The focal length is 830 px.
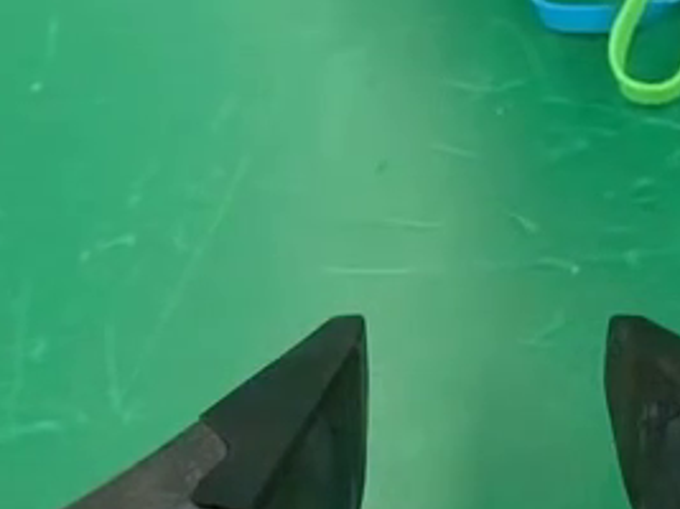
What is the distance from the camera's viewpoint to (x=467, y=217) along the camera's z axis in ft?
0.572

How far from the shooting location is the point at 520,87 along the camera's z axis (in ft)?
0.600

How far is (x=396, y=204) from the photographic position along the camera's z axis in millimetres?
180

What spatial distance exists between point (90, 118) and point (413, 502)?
12.3 cm

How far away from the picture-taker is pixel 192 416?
0.567ft

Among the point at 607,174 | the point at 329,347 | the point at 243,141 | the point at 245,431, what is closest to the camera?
the point at 245,431

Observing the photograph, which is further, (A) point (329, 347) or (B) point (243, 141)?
(B) point (243, 141)

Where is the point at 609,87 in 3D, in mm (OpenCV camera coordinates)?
(60, -37, 177)

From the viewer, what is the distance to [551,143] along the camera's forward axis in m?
0.176

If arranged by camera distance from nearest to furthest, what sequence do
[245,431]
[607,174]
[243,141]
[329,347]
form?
[245,431]
[329,347]
[607,174]
[243,141]

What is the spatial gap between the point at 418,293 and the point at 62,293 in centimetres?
8.1

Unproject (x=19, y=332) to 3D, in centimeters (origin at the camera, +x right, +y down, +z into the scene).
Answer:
(-7.1, 1.7, 19.1)

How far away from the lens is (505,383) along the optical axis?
16.0 centimetres

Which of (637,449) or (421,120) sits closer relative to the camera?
(637,449)

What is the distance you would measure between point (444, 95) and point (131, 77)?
0.081m

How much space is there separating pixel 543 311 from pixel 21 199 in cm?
12.6

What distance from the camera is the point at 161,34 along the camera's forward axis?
0.702 feet

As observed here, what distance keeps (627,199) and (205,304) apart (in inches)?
3.64

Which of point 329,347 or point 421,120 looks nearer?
point 329,347

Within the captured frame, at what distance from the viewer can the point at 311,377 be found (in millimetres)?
86

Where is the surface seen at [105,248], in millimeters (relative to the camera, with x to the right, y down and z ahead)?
(-53, -2, 194)

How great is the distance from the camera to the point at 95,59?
0.216 meters

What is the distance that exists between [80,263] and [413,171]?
79 mm
